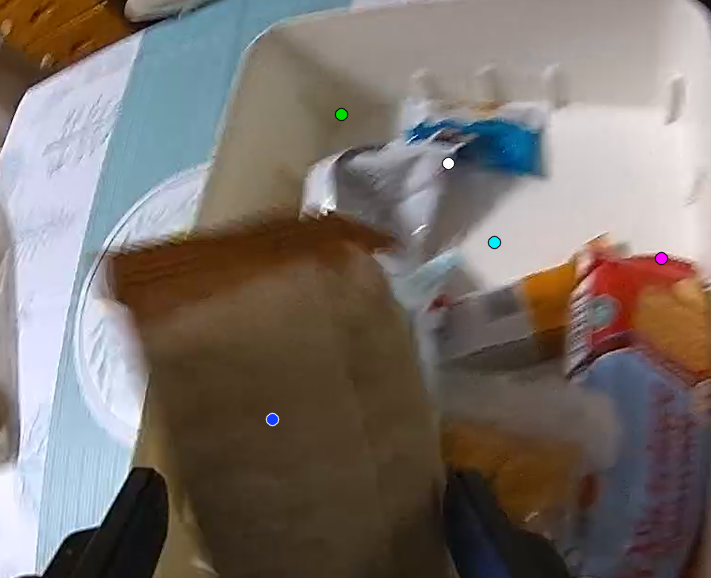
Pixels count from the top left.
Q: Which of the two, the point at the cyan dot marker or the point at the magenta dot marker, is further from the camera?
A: point at the cyan dot marker
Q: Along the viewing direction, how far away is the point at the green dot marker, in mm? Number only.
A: 359
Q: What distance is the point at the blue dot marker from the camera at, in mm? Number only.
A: 110
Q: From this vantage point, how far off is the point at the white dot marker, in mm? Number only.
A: 286
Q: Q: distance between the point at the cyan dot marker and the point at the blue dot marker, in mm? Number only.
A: 219
